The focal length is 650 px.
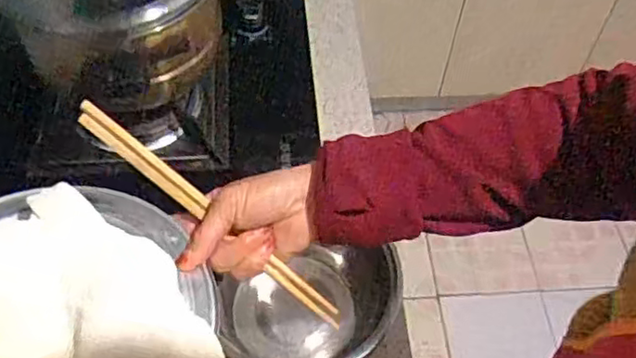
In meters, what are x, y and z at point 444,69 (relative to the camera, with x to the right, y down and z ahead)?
(0.342, -0.297, 1.758)

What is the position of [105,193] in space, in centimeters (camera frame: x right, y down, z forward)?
(-15.8, 1.1, 48.4)

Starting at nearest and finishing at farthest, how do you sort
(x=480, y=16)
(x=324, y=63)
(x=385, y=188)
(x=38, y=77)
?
(x=385, y=188) < (x=38, y=77) < (x=324, y=63) < (x=480, y=16)

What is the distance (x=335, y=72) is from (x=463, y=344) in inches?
40.26

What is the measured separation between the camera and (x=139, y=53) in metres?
0.66

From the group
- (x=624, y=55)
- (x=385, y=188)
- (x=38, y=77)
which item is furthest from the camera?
(x=624, y=55)

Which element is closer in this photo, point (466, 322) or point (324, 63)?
point (324, 63)

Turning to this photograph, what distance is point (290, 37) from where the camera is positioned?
1014 mm

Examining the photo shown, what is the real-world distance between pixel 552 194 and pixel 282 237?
188mm

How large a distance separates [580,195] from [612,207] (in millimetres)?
25

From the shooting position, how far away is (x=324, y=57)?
2.924 ft

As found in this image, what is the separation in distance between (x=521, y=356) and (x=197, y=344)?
4.624 feet

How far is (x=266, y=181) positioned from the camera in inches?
18.02

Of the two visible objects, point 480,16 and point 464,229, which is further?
point 480,16

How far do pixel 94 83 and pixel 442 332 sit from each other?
120.6 centimetres

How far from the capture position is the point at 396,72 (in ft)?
5.75

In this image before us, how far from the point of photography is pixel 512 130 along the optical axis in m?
0.44

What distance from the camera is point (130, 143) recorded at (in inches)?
18.32

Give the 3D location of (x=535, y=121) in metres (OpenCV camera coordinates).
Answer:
(0.144, -0.038, 0.430)

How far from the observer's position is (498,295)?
1.65 m

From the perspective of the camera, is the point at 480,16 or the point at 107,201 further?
the point at 480,16

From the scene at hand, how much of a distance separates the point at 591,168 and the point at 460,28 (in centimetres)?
130.0

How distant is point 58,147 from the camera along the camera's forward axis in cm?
75.9
